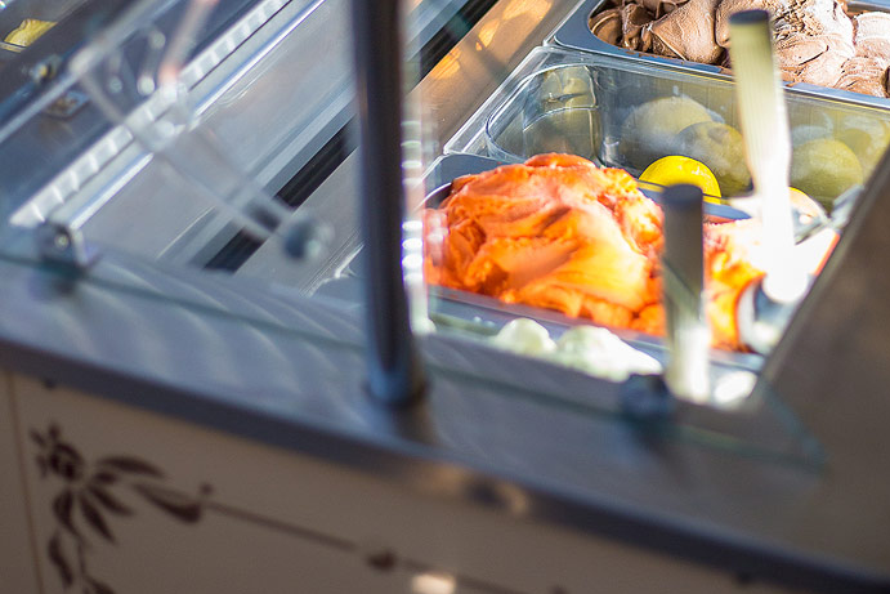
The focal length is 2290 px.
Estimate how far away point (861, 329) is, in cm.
146.3
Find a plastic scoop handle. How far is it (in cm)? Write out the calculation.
Position in the image: (768, 147)
Edge pixels: (748, 12), (786, 300)
Size in the image = sqrt((786 - 748)**2 + (300 - 12)**2) = 290 px
Actual size ~ 18.9 cm
Distance = focal length * actual size / size in the image = 2290 * 18.9 / 290 = 149.2 cm
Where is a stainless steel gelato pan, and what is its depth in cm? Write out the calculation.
Position in the image: (670, 121)
Edge pixels: (482, 108), (888, 143)
Size in the image = sqrt((888 - 482)**2 + (143 - 108)**2) = 408 px
Actual size ~ 34.9 cm
Distance = focal length * actual size / size in the image = 2290 * 34.9 / 408 = 195.9 cm
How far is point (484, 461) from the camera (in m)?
1.372
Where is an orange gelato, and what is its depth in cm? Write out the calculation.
Position in the image: (575, 246)
Edge pixels: (426, 214), (750, 280)
Size in the image = sqrt((750 - 426)**2 + (280 - 214)**2) = 331 px
Actual size ~ 23.9 cm
Distance = focal length * actual size / size in the image = 2290 * 23.9 / 331 = 165.4 cm
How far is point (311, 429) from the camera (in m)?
1.398
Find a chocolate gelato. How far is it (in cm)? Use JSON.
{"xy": [788, 5], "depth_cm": 205.8}
